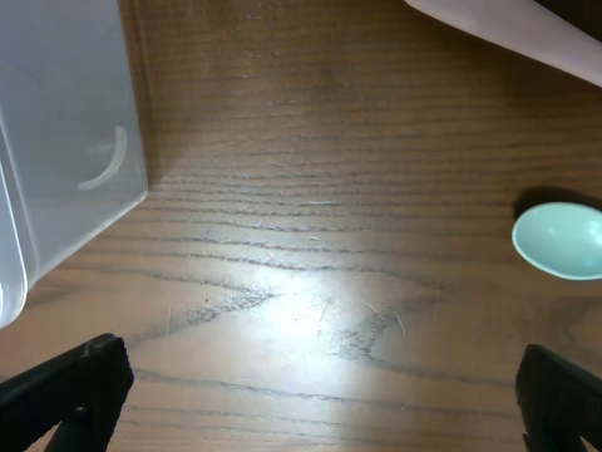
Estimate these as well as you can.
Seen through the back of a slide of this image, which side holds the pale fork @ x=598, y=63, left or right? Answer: Left.
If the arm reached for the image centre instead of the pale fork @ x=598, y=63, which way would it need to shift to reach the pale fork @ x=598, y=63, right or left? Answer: Right.
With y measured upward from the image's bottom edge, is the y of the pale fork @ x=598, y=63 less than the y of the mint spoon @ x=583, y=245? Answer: No.
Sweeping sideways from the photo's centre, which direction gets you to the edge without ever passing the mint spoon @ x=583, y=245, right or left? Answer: Left.
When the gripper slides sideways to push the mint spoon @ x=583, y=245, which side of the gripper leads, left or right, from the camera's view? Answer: Right.
